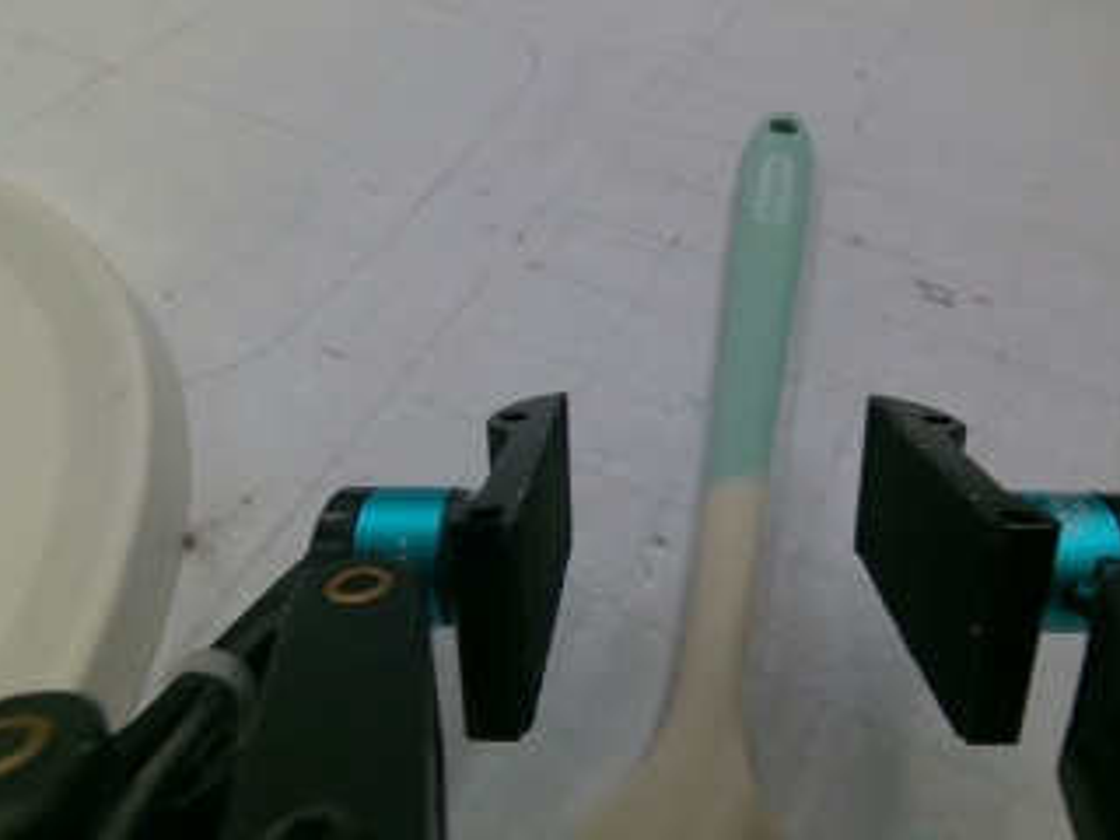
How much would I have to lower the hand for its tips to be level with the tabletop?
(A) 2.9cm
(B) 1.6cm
(B) 1.6cm
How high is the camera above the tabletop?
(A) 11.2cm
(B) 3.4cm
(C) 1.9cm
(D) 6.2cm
(A) 11.2cm
